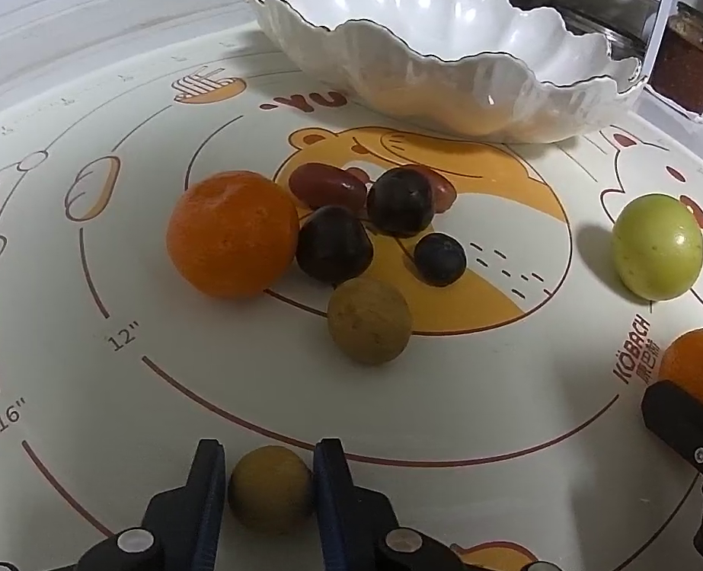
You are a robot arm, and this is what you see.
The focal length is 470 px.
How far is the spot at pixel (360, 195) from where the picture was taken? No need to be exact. 20cm
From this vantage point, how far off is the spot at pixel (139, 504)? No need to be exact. 11cm
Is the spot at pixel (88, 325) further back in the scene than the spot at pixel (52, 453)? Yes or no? yes
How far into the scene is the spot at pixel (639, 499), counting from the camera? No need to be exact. 13cm
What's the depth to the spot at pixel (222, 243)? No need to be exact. 14cm
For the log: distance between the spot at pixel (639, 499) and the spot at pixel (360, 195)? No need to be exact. 16cm
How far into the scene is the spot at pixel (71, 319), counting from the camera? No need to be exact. 15cm
